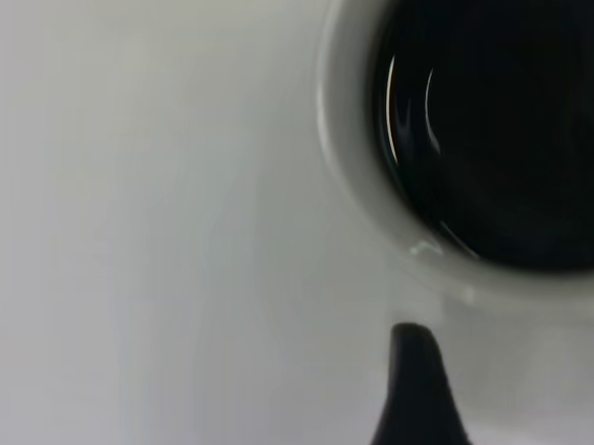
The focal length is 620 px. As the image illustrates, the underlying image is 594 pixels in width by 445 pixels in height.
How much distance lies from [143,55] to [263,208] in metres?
0.078

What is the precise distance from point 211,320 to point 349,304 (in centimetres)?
6.0

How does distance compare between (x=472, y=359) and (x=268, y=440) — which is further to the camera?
(x=268, y=440)

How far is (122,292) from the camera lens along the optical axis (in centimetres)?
26.6

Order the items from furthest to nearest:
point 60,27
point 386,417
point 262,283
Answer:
1. point 60,27
2. point 262,283
3. point 386,417

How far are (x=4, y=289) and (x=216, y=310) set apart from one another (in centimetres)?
11.1

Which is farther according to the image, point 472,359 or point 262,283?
point 262,283

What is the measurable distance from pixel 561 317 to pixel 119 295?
0.174 m

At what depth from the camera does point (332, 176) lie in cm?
22.6

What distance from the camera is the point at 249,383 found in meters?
0.250

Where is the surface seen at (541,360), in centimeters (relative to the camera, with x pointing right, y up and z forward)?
(8.1, -4.5, 20.4)

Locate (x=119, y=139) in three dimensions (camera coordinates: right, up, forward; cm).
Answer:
(-7.3, 3.4, 25.9)

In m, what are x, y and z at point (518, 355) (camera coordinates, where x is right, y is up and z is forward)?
(0.074, -0.044, 0.207)

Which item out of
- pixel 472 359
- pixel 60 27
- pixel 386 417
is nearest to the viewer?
pixel 386 417

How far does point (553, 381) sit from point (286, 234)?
10.6 cm

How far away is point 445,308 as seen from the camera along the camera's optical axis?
0.216 meters

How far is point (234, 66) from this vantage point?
23.4 centimetres

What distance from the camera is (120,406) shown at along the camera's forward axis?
27.4cm

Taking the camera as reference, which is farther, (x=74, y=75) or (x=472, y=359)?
(x=74, y=75)

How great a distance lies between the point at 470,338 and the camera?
21.3cm

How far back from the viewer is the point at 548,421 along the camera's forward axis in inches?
8.11

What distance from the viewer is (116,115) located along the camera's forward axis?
0.258 metres

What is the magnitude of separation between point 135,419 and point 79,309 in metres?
0.054
